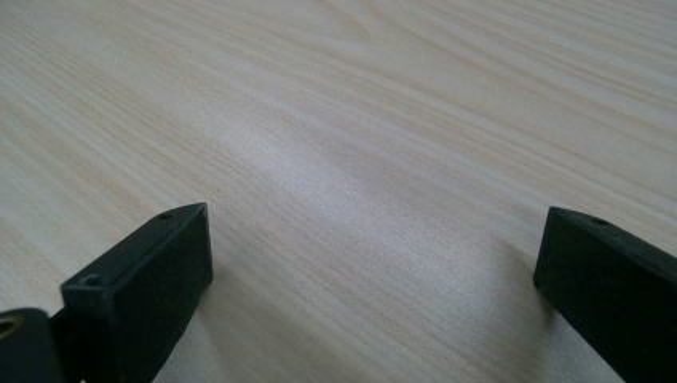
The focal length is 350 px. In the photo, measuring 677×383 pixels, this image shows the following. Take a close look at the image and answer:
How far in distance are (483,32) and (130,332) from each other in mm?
159

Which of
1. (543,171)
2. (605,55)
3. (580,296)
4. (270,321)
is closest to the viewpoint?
(580,296)

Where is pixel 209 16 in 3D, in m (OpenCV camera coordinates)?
(-0.056, -0.076, 0.150)

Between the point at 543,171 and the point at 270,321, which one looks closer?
the point at 270,321

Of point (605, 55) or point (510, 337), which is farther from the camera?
point (605, 55)

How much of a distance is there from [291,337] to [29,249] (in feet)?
0.270

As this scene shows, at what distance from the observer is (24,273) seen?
0.322ft

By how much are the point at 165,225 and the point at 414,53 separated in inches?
4.54

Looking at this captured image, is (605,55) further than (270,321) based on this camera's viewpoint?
Yes

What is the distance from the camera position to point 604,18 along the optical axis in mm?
150

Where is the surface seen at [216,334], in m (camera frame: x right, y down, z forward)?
(-0.032, 0.038, 0.091)

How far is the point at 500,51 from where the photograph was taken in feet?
0.461

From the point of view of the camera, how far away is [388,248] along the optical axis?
0.102 m

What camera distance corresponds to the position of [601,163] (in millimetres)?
116

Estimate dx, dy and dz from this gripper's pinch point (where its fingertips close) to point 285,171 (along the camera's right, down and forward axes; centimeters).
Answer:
(-2.6, -1.3, 0.2)

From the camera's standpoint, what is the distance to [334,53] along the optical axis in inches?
5.50

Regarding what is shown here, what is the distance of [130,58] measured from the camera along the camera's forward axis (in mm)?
139

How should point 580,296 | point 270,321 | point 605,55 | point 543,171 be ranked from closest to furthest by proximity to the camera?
point 580,296 < point 270,321 < point 543,171 < point 605,55

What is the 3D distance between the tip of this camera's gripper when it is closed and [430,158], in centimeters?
2.8

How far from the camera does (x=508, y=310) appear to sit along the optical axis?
94 millimetres

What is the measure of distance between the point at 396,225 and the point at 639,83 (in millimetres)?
114

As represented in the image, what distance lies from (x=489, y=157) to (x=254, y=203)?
3.11 inches

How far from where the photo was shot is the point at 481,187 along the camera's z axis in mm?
111

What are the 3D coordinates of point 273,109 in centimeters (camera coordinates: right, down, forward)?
(-2.3, -3.0, 12.6)

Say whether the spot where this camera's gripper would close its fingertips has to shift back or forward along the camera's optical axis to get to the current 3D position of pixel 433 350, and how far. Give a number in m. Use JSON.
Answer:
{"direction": "back", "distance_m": 0.023}

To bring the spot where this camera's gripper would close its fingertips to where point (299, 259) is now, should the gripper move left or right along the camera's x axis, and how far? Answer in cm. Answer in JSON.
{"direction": "left", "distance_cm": 2.0}

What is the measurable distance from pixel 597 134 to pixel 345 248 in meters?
0.098
